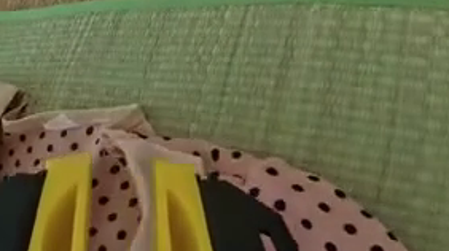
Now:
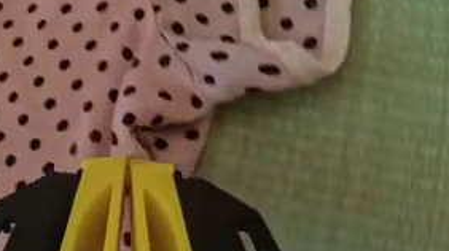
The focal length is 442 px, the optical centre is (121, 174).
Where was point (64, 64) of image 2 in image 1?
out of view
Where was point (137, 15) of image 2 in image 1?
out of view
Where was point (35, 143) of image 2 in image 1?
out of view
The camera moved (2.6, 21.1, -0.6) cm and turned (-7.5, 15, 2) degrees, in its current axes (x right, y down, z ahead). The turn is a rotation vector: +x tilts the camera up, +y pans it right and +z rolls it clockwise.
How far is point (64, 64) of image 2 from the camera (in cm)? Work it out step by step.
In image 1: out of view, so can't triangulate
Depth by eye ≈ 22.7 cm
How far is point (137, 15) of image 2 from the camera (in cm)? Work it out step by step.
In image 1: out of view, so can't triangulate
Depth by eye ≈ 21.5 cm
